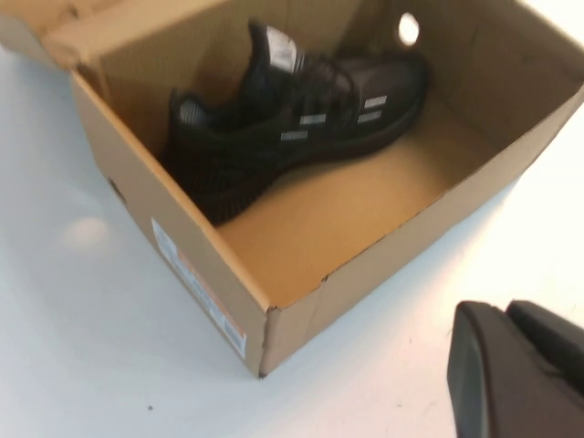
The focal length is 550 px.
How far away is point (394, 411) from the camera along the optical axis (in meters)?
0.40

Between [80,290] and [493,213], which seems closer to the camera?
[80,290]

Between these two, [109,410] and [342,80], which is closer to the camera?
[109,410]

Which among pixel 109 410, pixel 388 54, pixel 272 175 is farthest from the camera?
pixel 388 54

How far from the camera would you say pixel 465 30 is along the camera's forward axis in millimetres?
483

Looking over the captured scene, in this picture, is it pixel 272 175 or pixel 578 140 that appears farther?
pixel 578 140

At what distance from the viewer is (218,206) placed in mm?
446

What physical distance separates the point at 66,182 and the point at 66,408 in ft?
0.62

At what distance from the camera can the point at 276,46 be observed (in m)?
0.40

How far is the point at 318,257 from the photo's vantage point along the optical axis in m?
0.45

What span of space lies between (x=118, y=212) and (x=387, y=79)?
0.843 ft

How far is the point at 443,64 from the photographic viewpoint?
52.4 cm

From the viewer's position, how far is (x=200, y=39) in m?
0.42

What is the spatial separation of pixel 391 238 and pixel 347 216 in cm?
14.5

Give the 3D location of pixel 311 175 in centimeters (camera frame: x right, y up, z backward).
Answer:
(2.0, 5.0, -49.3)

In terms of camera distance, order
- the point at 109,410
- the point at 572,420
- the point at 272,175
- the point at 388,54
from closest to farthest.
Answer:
the point at 572,420, the point at 109,410, the point at 272,175, the point at 388,54

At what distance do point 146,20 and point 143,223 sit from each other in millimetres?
147

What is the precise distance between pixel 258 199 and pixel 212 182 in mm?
61

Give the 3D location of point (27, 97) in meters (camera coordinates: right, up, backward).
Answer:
(-0.241, 0.124, -0.516)

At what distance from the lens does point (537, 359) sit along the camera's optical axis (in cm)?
8.8

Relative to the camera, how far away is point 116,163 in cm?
38.9

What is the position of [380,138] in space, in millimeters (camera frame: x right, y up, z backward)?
(81, 83, -491)

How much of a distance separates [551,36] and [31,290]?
437mm
